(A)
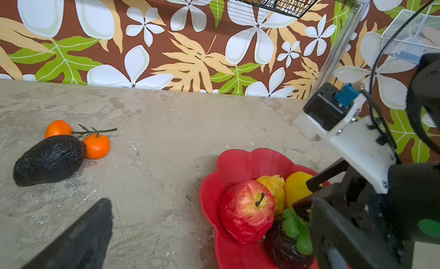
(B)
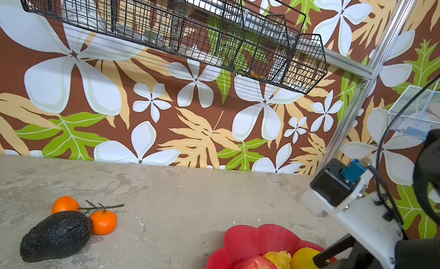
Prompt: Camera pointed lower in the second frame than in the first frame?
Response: no

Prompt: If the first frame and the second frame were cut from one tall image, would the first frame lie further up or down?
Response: down

